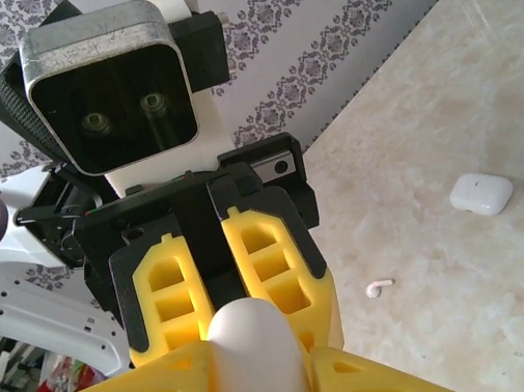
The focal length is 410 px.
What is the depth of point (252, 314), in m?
0.09
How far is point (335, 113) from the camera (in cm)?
81.7
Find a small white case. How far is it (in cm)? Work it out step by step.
Position in the image: (483, 194)
Edge pixels: (477, 213), (485, 175)
Size in pixels = √((485 - 477)² + (213 - 175)²) = 39 px
Physical size ≈ 4.3 cm
Distance = focal length · physical size / size in pixels = 410 · 4.3 / 39 = 45.2 cm
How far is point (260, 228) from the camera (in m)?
0.14
